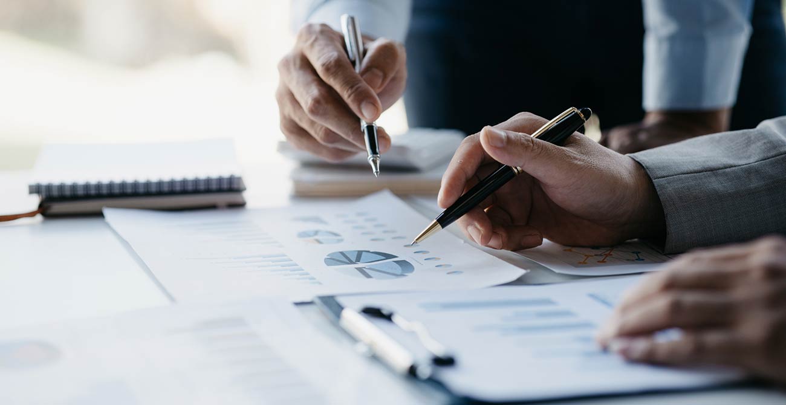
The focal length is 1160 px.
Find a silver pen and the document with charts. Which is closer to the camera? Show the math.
Silver pen: at (357, 61), depth ≈ 92.7 cm
Document with charts: at (302, 251), depth ≈ 77.0 cm
Depths: 77.0 < 92.7
Answer: document with charts
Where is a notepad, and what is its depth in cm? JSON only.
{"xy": [136, 175], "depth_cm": 92.4}
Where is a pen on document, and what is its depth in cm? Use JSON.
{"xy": [506, 171], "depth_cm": 75.2}
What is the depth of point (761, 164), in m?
0.767
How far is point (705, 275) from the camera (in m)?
0.570
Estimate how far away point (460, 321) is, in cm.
62.2
